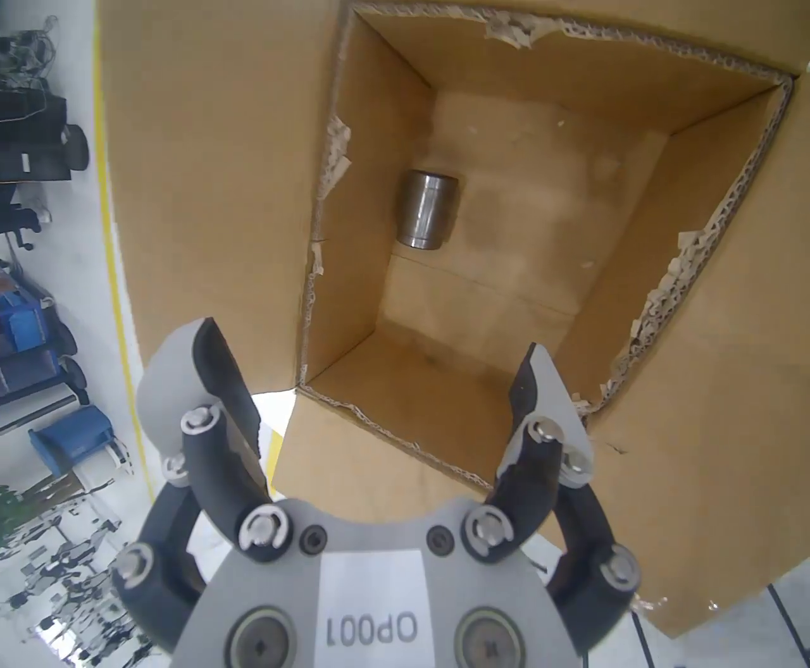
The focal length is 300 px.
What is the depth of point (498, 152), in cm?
29.1
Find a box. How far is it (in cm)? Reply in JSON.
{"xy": [209, 158], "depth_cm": 16.7}
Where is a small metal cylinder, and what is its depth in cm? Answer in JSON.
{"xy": [427, 210], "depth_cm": 29.2}
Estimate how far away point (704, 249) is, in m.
0.139
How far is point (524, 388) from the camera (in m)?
0.106
